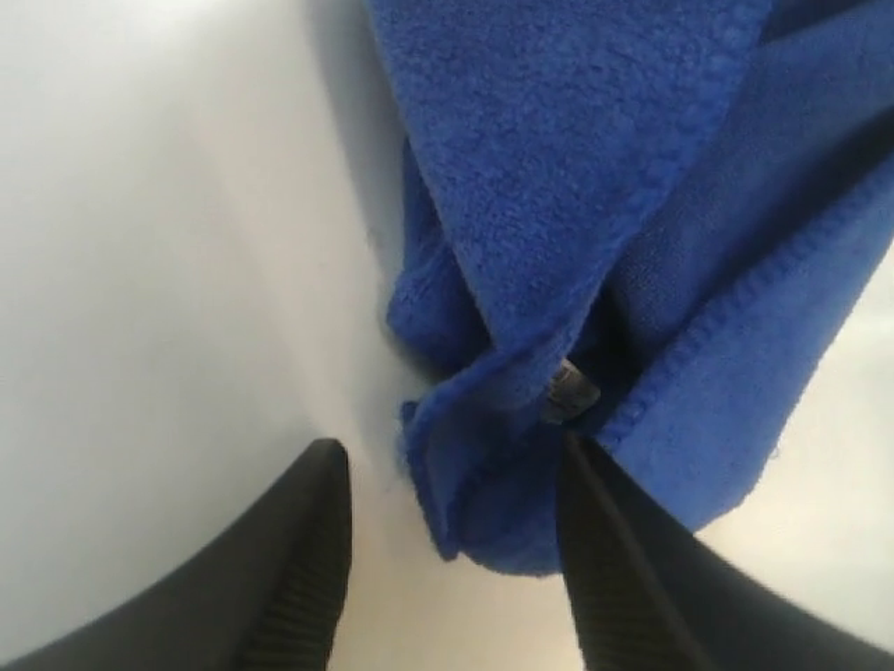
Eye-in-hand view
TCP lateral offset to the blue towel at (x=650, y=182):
Right 28 mm.
